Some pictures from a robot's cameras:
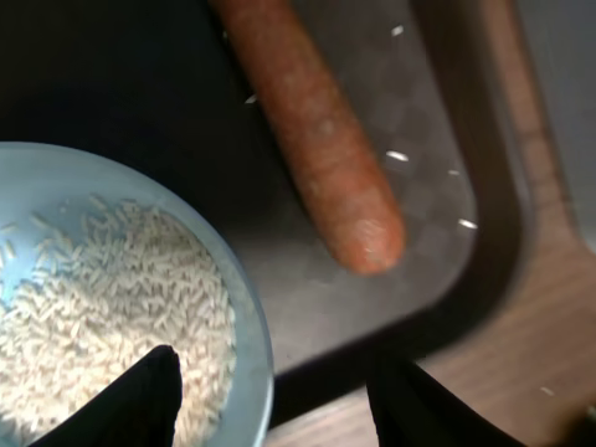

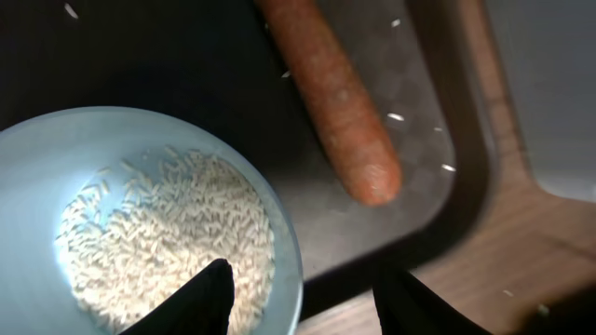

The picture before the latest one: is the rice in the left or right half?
left
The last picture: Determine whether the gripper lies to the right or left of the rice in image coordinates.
right
